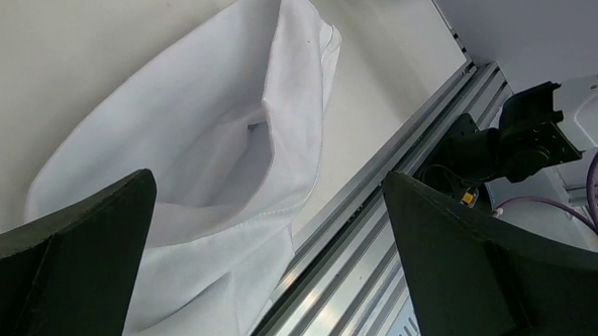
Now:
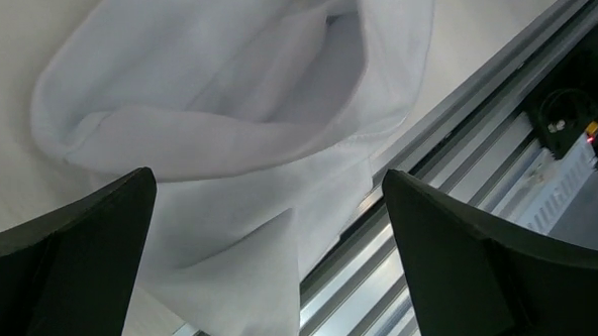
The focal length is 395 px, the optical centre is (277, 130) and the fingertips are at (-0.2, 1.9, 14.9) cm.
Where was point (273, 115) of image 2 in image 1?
[210, 201]
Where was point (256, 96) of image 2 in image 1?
[197, 187]
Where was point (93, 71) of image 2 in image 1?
[69, 175]
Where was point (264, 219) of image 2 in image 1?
[207, 282]
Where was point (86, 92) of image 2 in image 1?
[62, 192]
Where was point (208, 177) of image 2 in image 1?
[163, 246]
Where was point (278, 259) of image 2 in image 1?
[221, 317]
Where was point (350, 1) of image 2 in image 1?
[262, 114]
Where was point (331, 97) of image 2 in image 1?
[251, 183]
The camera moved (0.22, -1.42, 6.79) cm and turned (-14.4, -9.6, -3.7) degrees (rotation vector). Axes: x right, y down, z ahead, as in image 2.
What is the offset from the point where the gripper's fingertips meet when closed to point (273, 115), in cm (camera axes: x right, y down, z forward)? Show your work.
Match in image 1: (210, 201)
Lens distortion: small
Corrected for the turn = (210, 201) rotated by (14.4, 9.6, 3.7) degrees = (276, 98)
Shift in y = 98 - 115 = -17 px
Pixels from centre = 98 - 130 = -32 px
Depth = (focal length × move down - pixels from centre × move ahead) / shift = (395 × (-1.42) - (-32) × 6.79) / (-17) = (-560.9 - (-217.28)) / (-17) = -343.62 / (-17) = 20.2 cm
Right of the camera = (x - centre x) × depth / focal length = (273 - 277) × 20.2 / 395 = -0.2 cm
Down from the camera = (y - centre y) × depth / focal length = (115 - 130) × 20.2 / 395 = -0.8 cm
Offset = (right, down, depth) - fingertips = (-0.2, -0.8, 20.2) - (-0.2, 1.9, 14.9) = (0.0, -2.7, 5.3) cm
Would closing now pinch that exact spot? no
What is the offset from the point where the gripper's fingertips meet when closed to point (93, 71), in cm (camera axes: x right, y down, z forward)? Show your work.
Match in image 1: (69, 175)
Lens distortion: small
Corrected for the turn = (69, 175) rotated by (14.4, 9.6, 3.7) degrees = (147, 65)
Shift in x = 147 - 93 = 54 px
Pixels from centre = 147 - 277 = -130 px
Depth = (focal length × move right - pixels from centre × move ahead) / shift = (395 × 0.22 - (-130) × 6.79) / 54 = (86.9 - (-882.7)) / 54 = 969.6 / 54 = 18.0 cm
Right of the camera = (x - centre x) × depth / focal length = (93 - 277) × 18.0 / 395 = -8.4 cm
Down from the camera = (y - centre y) × depth / focal length = (71 - 130) × 18.0 / 395 = -2.7 cm
Offset = (right, down, depth) - fingertips = (-8.4, -2.7, 18.0) - (-0.2, 1.9, 14.9) = (-8.2, -4.6, 3.1) cm
Would closing now pinch that exact spot? no
